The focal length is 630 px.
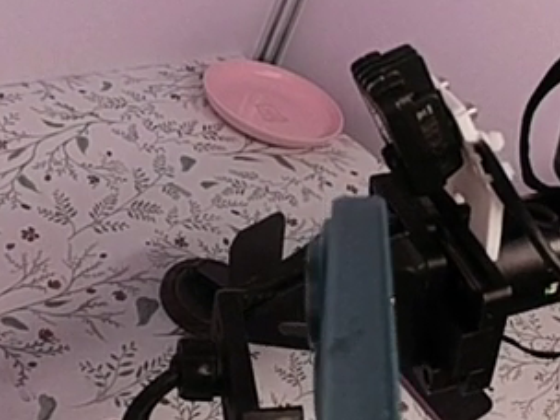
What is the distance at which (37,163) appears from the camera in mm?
600

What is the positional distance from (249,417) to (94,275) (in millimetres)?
339

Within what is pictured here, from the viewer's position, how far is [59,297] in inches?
19.15

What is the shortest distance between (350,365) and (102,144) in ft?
2.06

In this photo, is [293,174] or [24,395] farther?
[293,174]

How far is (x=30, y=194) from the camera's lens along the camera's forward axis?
56.3cm

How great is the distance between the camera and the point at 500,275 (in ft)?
0.77

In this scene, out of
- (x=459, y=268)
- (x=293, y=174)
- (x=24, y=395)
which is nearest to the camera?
(x=459, y=268)

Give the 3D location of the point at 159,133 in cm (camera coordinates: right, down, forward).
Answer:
(-14.1, -8.7, 71.8)

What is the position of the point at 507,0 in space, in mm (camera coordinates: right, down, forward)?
(282, -264, 722)

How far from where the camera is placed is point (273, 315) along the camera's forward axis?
260mm

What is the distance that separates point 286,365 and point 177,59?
514mm

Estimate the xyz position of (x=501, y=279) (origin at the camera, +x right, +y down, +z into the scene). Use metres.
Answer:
(0.086, 0.027, 0.232)

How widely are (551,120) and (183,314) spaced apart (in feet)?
1.65

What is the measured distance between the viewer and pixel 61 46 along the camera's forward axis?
2.328 feet

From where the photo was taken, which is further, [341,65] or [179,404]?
[341,65]

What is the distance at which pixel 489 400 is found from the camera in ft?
1.78

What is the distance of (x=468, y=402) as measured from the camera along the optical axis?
535mm

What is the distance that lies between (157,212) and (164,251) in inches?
2.10

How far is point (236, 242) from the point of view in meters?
0.46

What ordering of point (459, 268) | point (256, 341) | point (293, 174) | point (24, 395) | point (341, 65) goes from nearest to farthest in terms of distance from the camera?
point (459, 268), point (256, 341), point (24, 395), point (293, 174), point (341, 65)

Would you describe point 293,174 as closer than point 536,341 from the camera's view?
No

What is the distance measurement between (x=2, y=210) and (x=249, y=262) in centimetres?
23.6
